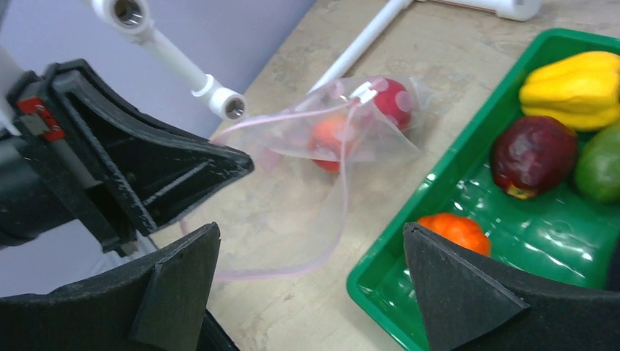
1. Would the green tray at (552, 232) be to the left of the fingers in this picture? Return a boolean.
false
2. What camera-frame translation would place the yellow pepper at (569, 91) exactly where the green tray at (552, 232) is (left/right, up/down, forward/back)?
left: 0.9 cm, down: 14.0 cm, forward: 1.0 cm
